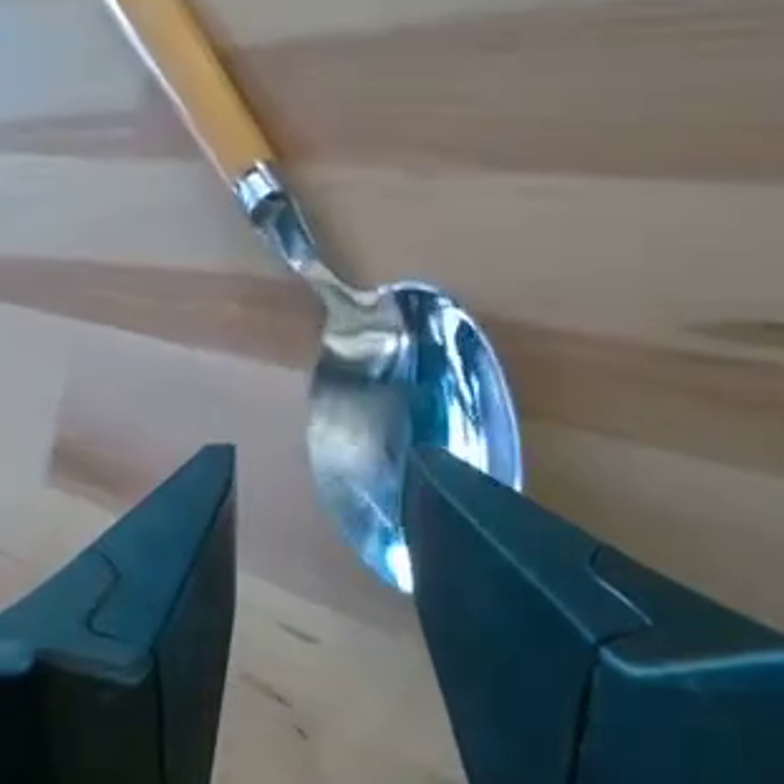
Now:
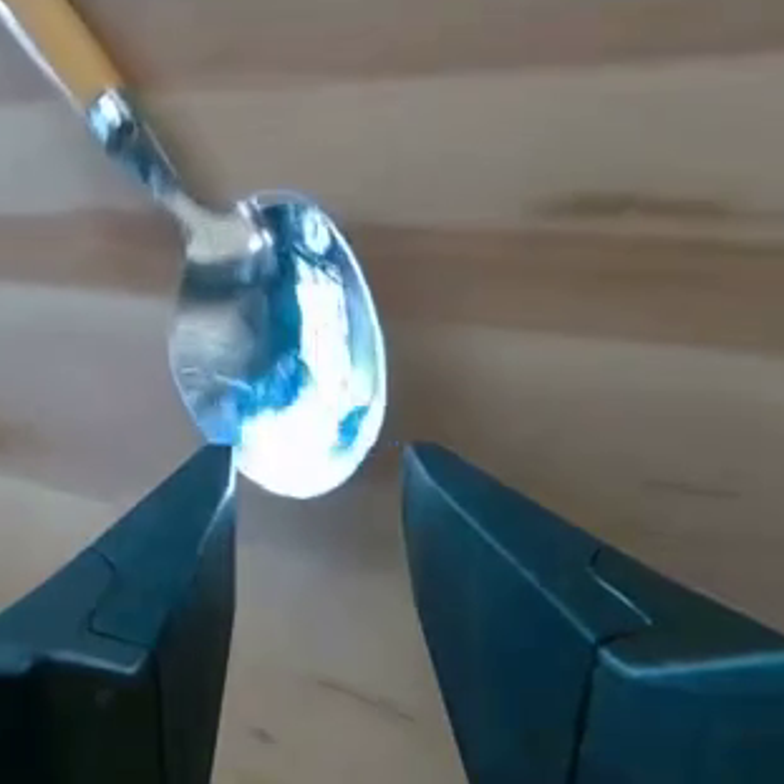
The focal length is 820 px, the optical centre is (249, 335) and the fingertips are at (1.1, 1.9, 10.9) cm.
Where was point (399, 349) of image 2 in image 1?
[536, 452]
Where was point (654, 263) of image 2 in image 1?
out of view
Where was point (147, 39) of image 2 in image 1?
[298, 108]
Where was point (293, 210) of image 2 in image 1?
[437, 303]
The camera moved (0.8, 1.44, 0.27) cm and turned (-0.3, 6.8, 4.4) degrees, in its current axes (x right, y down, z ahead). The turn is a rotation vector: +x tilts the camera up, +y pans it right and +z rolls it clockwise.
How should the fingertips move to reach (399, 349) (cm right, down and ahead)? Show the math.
Same point in image 1: (536, 452)
Lens distortion: small
Without the rotation = (536, 452) rotated by (0.3, -6.8, -4.4) degrees = (438, 426)
Parallax in y = 426 - 349 = 77 px
Pixels from centre = 426 - 335 = 91 px
Depth = (focal length · move down - pixels from centre · move ahead) / parallax = (820 · 1.44 - 91 · 0.27) / 77 = (1180.8 - 24.57) / 77 = 1156.23 / 77 = 15.0 cm
Right of the camera = (x - centre x) · depth / focal length = (399 - 249) · 15.0 / 820 = 2.7 cm
Down from the camera = (y - centre y) · depth / focal length = (349 - 335) · 15.0 / 820 = 0.3 cm
Offset = (right, down, depth) - fingertips = (2.7, 0.3, 15.0) - (1.1, 1.9, 10.9) = (1.6, -1.6, 4.1) cm
Between the fingers? no
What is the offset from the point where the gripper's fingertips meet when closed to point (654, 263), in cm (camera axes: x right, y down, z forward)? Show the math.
Same point in image 1: out of view, so can't triangulate
Depth ≈ 12.6 cm
Right of the camera = (x - centre x) · depth / focal length = (654 - 249) · 12.6 / 820 = 6.2 cm
Down from the camera = (y - centre y) · depth / focal length = (263 - 335) · 12.6 / 820 = -1.1 cm
Offset = (right, down, depth) - fingertips = (6.2, -1.1, 12.6) - (1.1, 1.9, 10.9) = (5.1, -3.0, 1.7) cm
Between the fingers? no
